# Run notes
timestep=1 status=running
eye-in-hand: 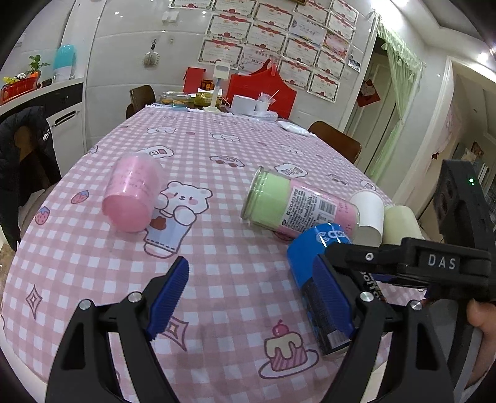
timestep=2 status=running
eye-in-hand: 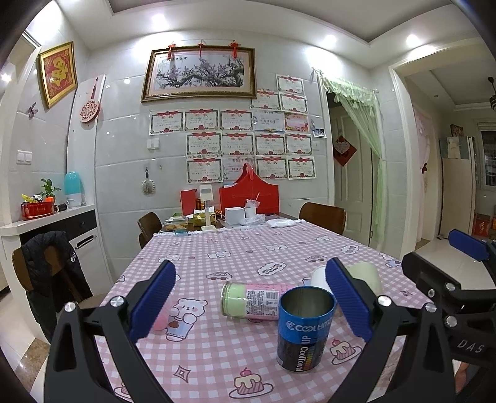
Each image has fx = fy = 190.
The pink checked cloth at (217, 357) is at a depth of 0.220 m.
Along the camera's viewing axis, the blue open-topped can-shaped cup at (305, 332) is 0.167 m out.
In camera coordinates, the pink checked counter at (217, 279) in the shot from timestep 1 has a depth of 0.167 m.
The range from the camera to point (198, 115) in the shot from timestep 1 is 0.646 m.
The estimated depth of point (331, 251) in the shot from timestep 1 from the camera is 0.135 m.
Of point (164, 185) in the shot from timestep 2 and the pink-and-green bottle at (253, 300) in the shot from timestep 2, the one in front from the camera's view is the pink-and-green bottle at (253, 300) in the shot from timestep 2.
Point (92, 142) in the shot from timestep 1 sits 1.051 m from the camera.
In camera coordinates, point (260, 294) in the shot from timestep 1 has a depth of 0.166 m.
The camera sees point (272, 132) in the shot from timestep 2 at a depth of 1.528 m.
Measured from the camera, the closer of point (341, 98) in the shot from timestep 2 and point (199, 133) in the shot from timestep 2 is point (199, 133) in the shot from timestep 2.
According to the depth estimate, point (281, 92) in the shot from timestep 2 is 1.499 m from the camera.
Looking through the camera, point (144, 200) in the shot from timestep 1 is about 0.161 m away.
